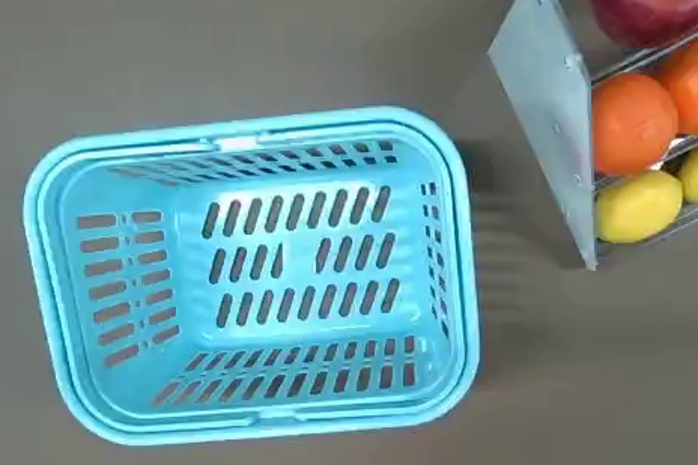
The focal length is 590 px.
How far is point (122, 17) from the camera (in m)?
0.563
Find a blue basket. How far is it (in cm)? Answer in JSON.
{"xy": [262, 277], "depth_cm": 60.4}
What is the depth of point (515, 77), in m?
0.510
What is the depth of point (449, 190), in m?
0.410
